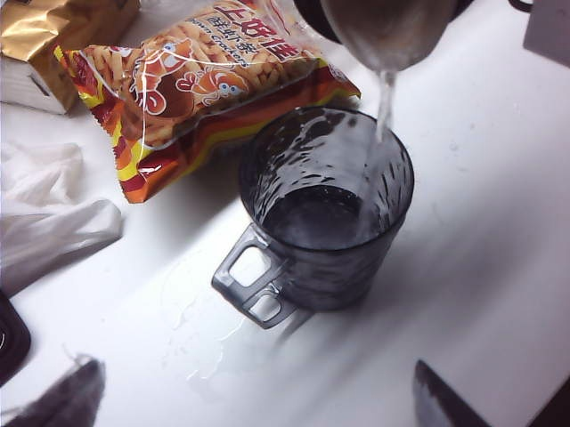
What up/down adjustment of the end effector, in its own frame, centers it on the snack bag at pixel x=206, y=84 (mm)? 29mm up
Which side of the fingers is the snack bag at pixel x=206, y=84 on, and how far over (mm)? 45mm to the left
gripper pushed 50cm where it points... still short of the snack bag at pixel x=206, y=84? No
